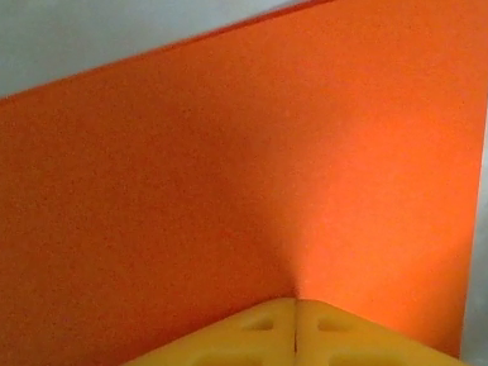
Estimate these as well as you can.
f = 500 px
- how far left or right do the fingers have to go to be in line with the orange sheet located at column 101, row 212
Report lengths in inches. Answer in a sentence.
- With respect to the gripper tips, the lateral displacement of the orange sheet is 1.0 inches left.
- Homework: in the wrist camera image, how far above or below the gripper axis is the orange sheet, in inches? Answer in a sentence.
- Relative to where the jaws point in the wrist view, the orange sheet is 1.4 inches up.
